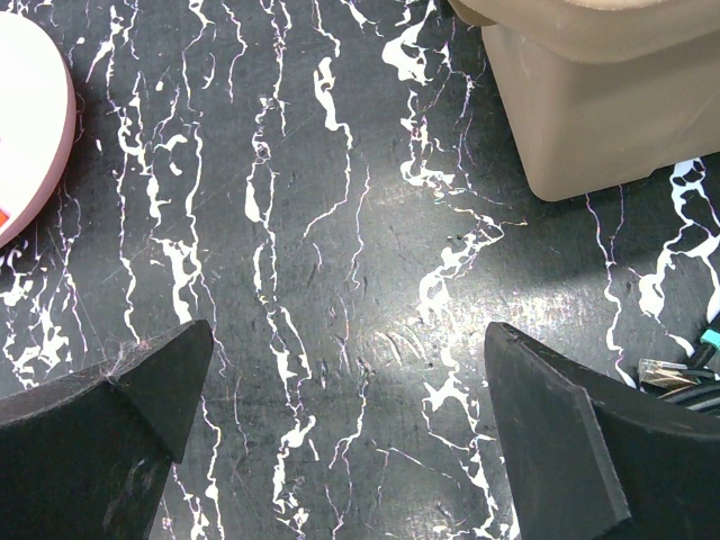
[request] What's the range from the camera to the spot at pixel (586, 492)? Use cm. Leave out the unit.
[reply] 8.0
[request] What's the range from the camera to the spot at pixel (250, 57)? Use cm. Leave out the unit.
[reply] 32.9
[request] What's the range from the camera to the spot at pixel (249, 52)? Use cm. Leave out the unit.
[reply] 33.0
